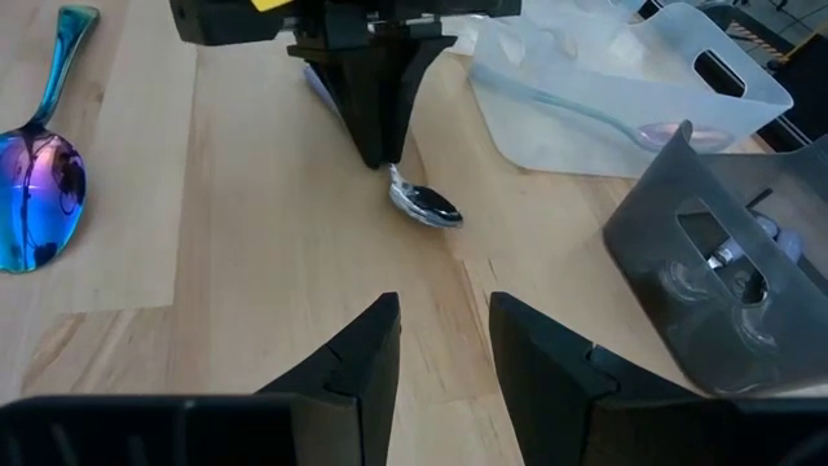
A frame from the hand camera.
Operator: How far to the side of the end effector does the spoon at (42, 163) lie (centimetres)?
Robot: left by 17.9
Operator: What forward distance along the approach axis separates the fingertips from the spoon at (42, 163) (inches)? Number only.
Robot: 3.6
